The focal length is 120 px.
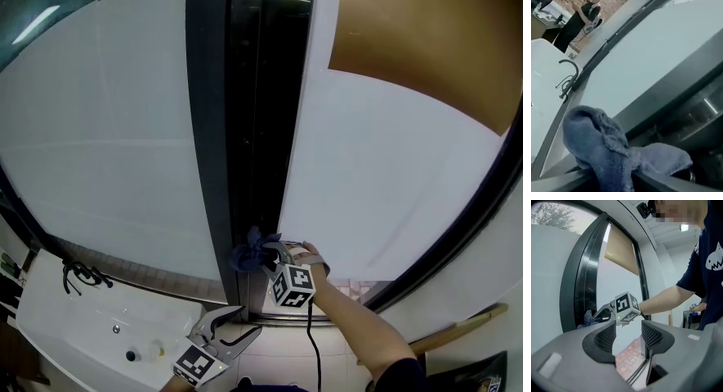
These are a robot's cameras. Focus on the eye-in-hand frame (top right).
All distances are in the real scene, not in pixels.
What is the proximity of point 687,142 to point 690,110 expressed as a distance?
40 millimetres

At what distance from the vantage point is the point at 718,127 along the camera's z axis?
0.115 meters

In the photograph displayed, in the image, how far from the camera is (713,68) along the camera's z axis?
0.451 feet

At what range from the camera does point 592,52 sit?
2327mm

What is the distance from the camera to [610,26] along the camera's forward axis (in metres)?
2.231

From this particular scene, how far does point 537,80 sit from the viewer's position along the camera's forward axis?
132.9cm

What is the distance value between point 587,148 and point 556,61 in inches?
67.33

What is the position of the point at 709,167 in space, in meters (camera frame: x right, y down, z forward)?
(0.097, 0.079, 0.108)

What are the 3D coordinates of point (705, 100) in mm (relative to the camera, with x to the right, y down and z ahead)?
(96, 3, 133)

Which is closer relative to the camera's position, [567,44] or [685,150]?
[685,150]

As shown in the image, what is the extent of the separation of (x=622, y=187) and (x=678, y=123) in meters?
0.104

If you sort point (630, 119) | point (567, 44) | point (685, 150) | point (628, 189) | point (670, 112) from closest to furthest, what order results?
1. point (628, 189)
2. point (685, 150)
3. point (670, 112)
4. point (630, 119)
5. point (567, 44)

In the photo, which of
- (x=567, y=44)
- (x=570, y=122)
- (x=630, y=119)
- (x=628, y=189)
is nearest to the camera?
(x=628, y=189)

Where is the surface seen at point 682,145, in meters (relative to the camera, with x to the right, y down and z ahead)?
(0.067, 0.057, 0.127)

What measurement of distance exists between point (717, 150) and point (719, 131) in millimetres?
23

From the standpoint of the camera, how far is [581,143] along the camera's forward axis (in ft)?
0.285

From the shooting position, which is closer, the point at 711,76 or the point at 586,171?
the point at 586,171

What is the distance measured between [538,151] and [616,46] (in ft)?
4.628

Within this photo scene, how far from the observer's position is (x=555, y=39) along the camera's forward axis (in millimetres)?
1812

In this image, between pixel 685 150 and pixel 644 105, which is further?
pixel 644 105

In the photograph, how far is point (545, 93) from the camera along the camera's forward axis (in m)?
1.260

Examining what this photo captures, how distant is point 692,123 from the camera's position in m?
0.130

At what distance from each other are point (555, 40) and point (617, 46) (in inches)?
46.82
